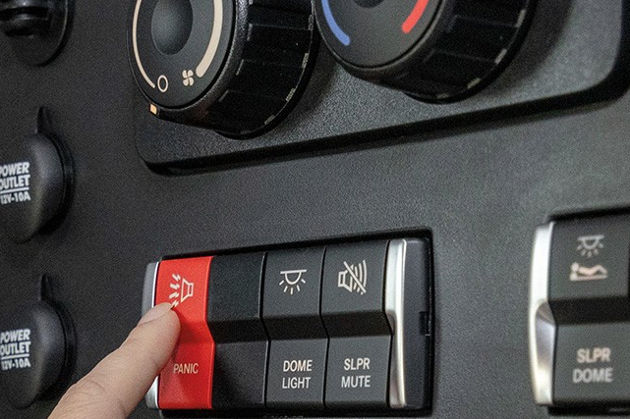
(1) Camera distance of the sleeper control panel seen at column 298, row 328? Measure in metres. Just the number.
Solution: 0.467
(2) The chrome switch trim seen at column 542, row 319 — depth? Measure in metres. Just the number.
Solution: 0.424
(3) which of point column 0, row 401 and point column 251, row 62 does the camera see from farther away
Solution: point column 0, row 401
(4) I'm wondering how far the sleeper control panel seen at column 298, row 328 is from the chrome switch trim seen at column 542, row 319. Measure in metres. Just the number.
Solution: 0.066
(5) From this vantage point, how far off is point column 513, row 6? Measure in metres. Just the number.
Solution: 0.427
